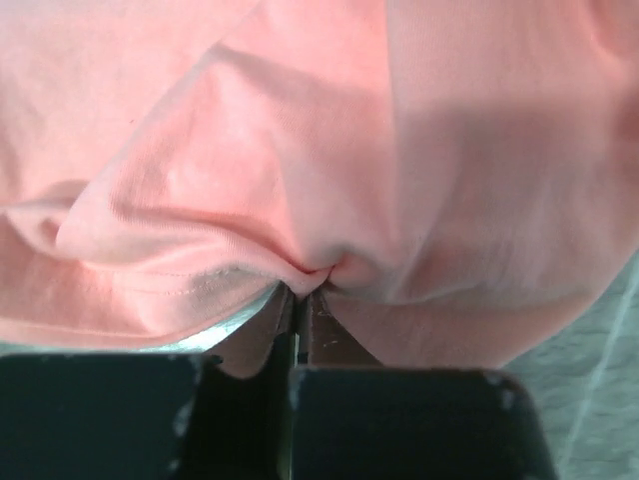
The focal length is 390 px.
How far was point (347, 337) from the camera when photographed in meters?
0.091

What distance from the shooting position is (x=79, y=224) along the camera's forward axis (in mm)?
129

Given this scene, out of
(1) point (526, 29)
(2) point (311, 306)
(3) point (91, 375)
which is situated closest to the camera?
(3) point (91, 375)

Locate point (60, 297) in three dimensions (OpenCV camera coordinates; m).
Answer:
(-0.092, 0.020, 0.138)

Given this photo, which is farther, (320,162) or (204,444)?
(320,162)

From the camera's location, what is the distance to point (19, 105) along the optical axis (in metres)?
0.140

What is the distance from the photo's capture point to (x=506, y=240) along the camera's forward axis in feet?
0.466

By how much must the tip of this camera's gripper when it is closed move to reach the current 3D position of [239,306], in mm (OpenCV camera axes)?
(-23, 5, -9)

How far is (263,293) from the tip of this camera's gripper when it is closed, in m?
0.017

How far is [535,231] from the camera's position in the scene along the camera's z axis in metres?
0.142

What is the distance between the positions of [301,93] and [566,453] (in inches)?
7.12

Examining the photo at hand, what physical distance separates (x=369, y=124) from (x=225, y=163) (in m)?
0.052

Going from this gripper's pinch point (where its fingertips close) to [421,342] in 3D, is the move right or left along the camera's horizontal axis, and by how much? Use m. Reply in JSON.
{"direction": "right", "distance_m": 0.046}

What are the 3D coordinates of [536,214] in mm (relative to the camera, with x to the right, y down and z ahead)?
(80, -10, 142)

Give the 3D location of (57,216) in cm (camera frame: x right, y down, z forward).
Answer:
(-9.1, -0.9, 13.5)

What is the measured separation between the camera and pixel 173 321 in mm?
138

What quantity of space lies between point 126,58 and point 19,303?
0.094 metres

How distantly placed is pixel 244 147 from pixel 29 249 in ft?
0.284

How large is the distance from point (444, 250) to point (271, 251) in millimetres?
63

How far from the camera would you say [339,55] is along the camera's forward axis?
13.6cm

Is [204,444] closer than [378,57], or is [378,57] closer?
[204,444]

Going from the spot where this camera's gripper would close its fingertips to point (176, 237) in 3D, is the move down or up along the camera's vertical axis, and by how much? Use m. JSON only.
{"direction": "up", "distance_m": 0.019}

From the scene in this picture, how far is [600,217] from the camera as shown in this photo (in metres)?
0.143

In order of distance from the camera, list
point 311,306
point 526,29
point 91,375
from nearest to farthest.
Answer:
point 91,375, point 311,306, point 526,29

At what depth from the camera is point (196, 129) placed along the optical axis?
5.21 inches
